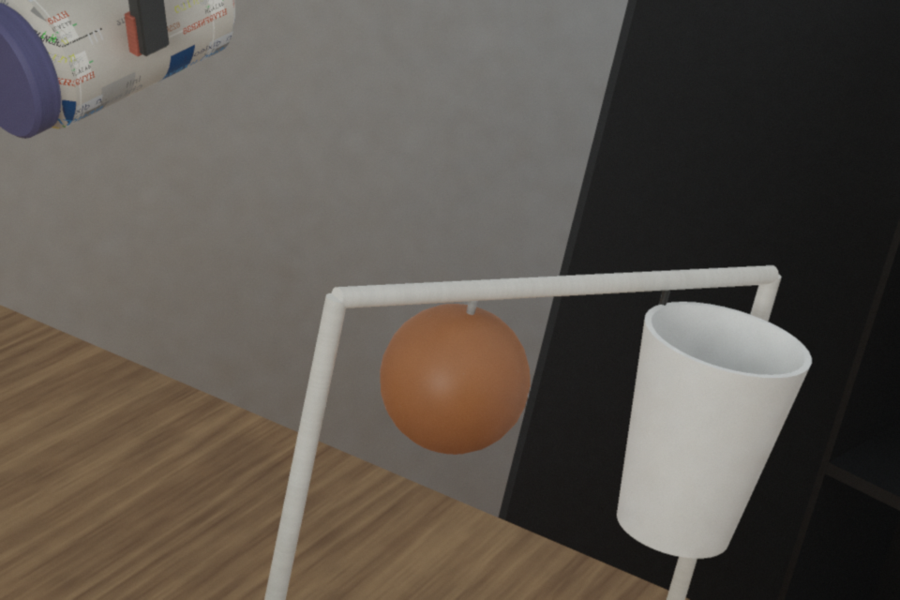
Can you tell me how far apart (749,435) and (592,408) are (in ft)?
3.853

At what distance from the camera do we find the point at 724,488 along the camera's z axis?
2.875 feet

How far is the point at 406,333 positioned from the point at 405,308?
217.0cm

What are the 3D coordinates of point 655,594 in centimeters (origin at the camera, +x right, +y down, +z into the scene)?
(13.7, 19.6, 129.3)

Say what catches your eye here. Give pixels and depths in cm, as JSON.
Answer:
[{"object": "cup", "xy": [703, 423], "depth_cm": 85.9}]

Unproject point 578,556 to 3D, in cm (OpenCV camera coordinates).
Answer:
(8.8, 17.4, 131.9)

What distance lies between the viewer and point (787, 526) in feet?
7.376

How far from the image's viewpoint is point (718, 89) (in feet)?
6.319

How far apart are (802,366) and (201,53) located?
1.085 feet

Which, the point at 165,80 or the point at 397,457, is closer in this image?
the point at 165,80

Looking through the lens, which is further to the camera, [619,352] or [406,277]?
[406,277]

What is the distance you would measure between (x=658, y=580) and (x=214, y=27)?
53.89 inches

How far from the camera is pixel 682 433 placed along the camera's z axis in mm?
865

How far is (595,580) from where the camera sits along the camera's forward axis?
4.242ft

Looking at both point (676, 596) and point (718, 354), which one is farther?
point (676, 596)

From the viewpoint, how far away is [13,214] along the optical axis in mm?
2866

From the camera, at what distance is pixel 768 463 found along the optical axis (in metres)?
2.188

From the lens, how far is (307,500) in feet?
4.302
